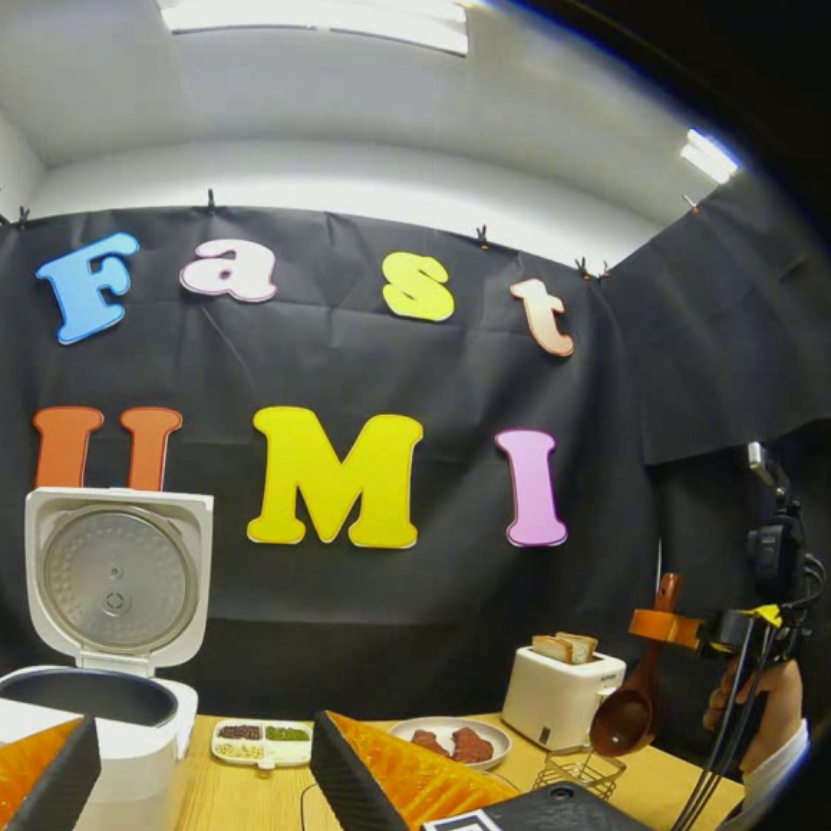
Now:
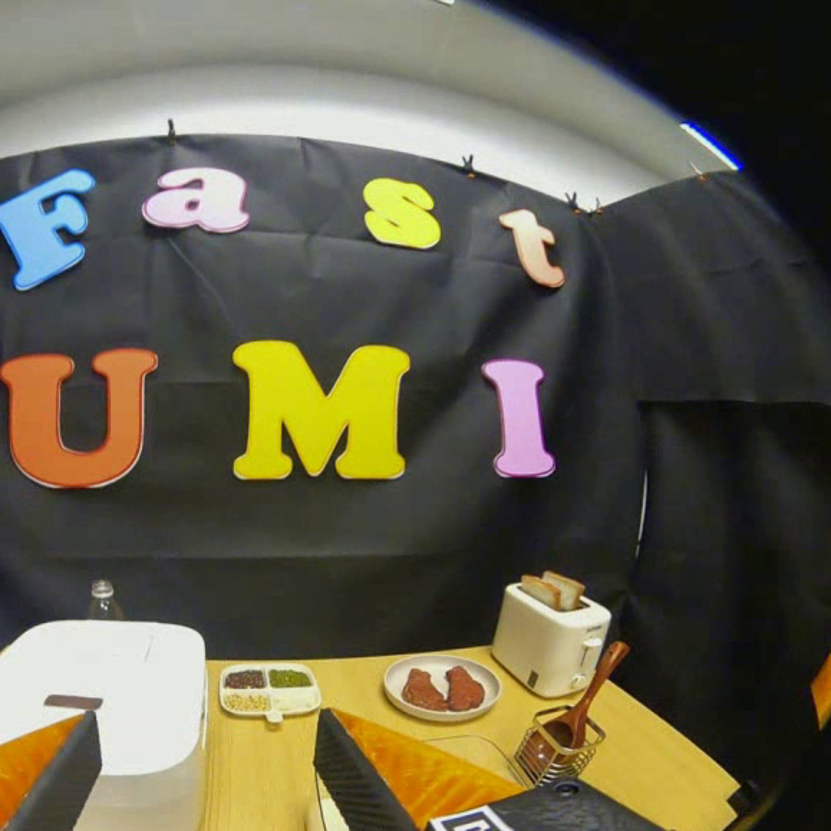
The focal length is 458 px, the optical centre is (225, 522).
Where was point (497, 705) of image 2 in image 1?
[505, 759]
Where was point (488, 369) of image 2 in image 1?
[501, 439]
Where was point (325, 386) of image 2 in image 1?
[340, 453]
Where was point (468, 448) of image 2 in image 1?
[481, 519]
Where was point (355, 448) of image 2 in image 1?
[368, 516]
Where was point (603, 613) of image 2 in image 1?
[617, 663]
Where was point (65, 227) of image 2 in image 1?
[108, 288]
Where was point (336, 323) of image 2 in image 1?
[353, 392]
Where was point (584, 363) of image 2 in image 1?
[594, 432]
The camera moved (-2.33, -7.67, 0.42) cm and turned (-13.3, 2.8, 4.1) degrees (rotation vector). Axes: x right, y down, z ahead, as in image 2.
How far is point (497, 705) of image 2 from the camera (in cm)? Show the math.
Same point in image 1: (505, 759)
Lens distortion: too large to triangulate
Depth ≈ 57.2 cm
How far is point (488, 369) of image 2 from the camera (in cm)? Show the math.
Same point in image 1: (501, 439)
Lens distortion: too large to triangulate
Depth ≈ 81.0 cm
